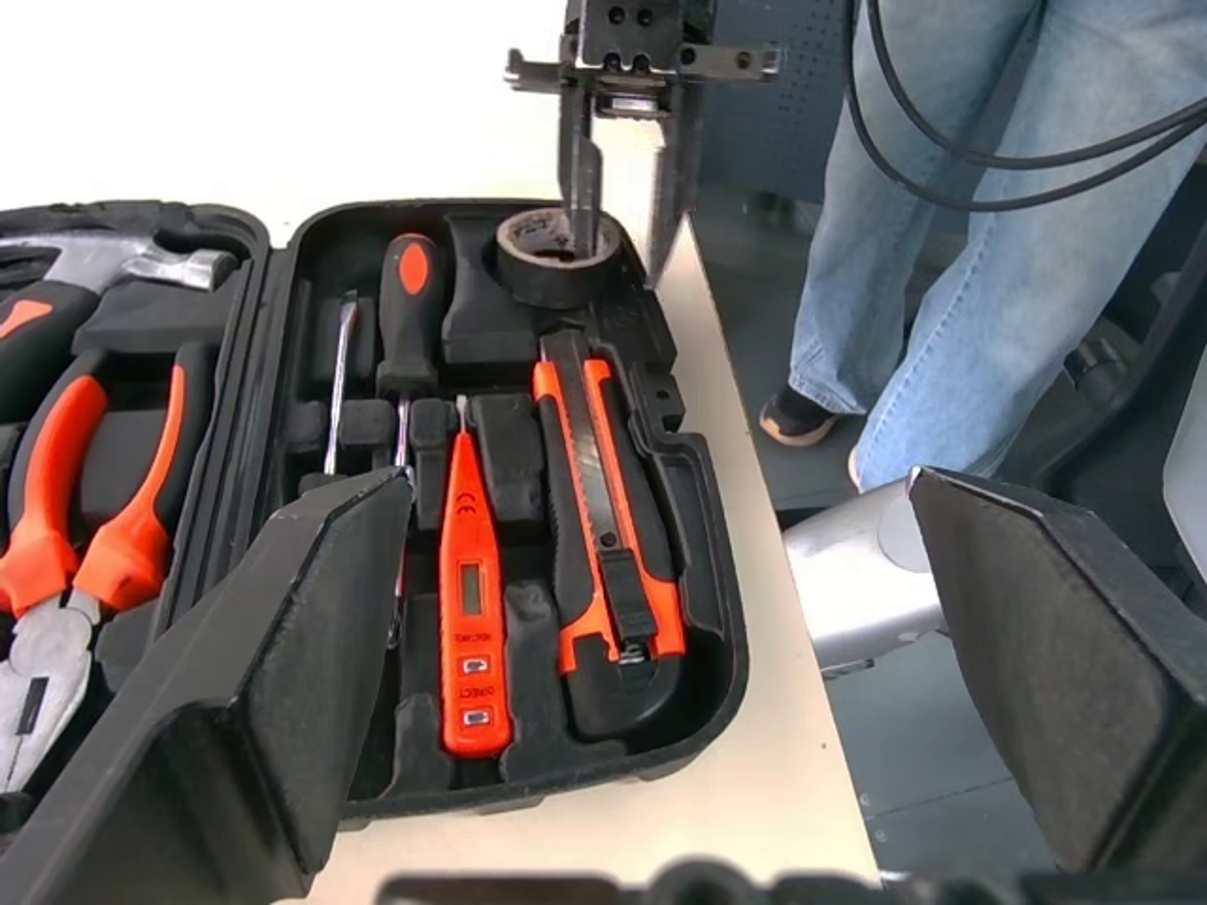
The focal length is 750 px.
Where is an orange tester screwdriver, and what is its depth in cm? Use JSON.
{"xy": [476, 711], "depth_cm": 19.2}
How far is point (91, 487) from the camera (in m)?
0.229
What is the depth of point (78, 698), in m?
0.186
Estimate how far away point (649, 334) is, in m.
0.286
